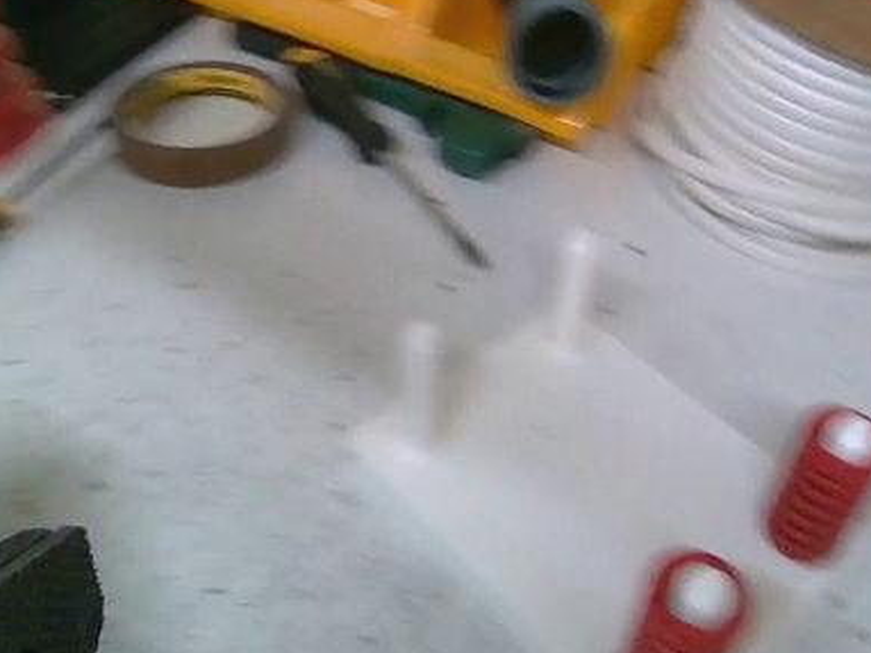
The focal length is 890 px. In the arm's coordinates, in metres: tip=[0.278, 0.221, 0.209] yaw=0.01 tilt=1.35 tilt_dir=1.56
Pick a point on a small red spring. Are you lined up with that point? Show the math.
Small red spring: pixel (849, 451)
Where the gripper would land if it went straight down: below the image
Gap right in the image ≈ 0.121 m
Gap up in the image ≈ 0.123 m
Image right, in the arm's axes = (cos(yaw), sin(yaw)) = (cos(0.01), sin(0.01)) = (1.000, 0.010)
Image up, in the arm's axes = (-sin(yaw), cos(yaw)) = (-0.010, 1.000)
Move = gap right * image right + gap up * image up = 0.121 * (1.000, 0.010) + 0.123 * (-0.010, 1.000) = (0.120, 0.124) m
Goal = tip + move = (0.278, 0.221) + (0.120, 0.124) = (0.398, 0.345) m
Length of the move = sqrt(0.120^2 + 0.124^2) = 0.173 m
Lined up (within 0.02 m)? 0.173 >= 0.02, so no
